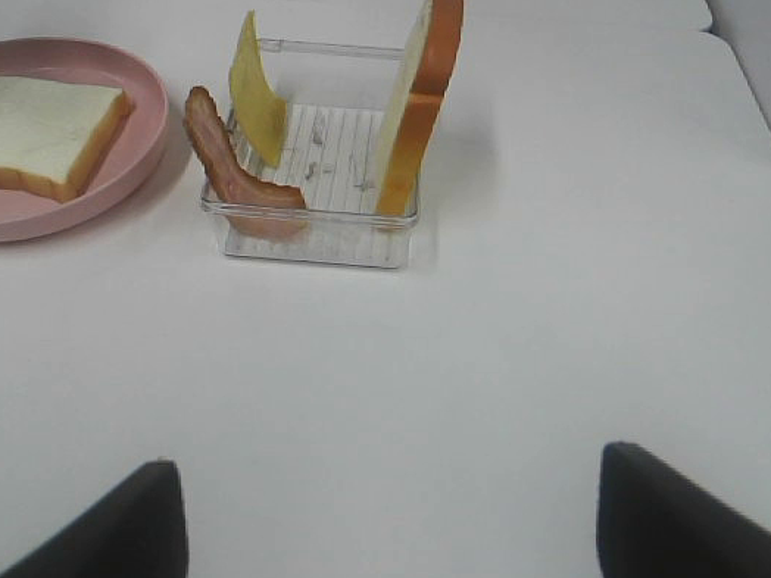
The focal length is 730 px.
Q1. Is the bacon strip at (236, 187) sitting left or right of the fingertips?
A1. left

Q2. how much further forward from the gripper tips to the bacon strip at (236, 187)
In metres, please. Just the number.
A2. 0.359

